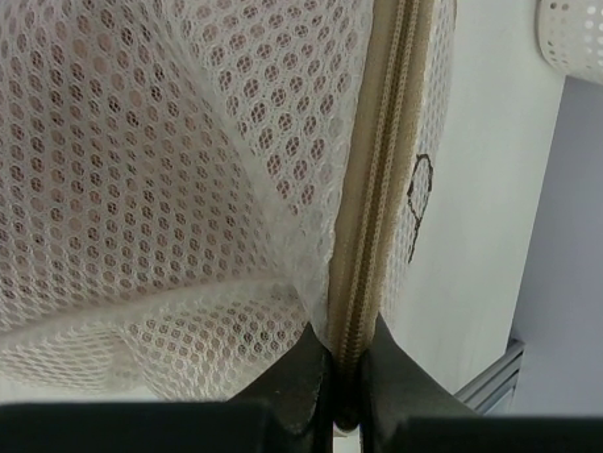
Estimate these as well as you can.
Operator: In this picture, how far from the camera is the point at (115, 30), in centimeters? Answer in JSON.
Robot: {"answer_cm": 13.2}
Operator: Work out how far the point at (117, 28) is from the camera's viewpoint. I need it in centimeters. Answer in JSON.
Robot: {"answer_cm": 13.1}
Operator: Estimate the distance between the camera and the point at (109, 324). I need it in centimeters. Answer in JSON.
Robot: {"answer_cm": 16.2}
